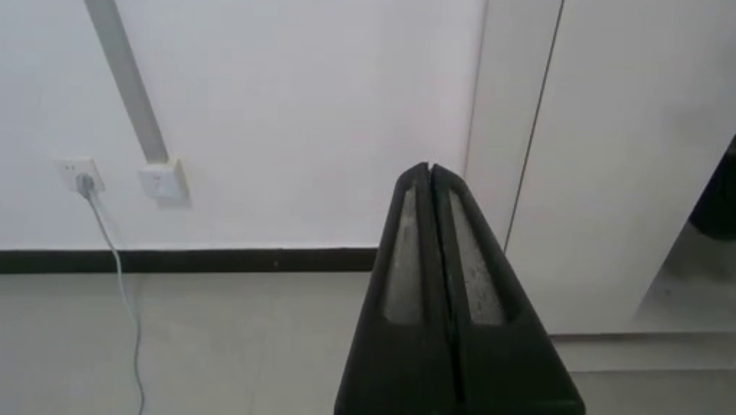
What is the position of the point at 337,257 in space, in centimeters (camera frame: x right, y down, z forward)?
(-7.4, 11.9, 113.3)

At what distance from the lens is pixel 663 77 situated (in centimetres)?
54.1

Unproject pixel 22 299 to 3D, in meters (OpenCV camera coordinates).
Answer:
(-0.794, 0.210, 1.104)

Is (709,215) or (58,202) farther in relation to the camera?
(58,202)

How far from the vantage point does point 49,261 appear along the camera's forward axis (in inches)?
44.32

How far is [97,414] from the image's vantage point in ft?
3.079

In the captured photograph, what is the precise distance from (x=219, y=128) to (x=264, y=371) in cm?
50.8

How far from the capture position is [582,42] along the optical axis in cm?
51.0

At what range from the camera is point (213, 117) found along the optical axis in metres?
0.906

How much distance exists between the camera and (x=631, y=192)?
2.161 feet

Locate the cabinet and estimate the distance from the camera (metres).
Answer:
(624, 123), 0.582 metres

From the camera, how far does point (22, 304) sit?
1.096 metres

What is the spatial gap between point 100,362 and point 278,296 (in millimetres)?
388

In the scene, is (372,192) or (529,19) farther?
(372,192)

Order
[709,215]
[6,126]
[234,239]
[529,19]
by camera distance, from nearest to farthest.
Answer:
[529,19], [709,215], [6,126], [234,239]

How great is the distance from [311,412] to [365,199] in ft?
1.478

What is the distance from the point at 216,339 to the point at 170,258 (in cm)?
23.0

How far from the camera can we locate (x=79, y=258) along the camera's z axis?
1.121 meters
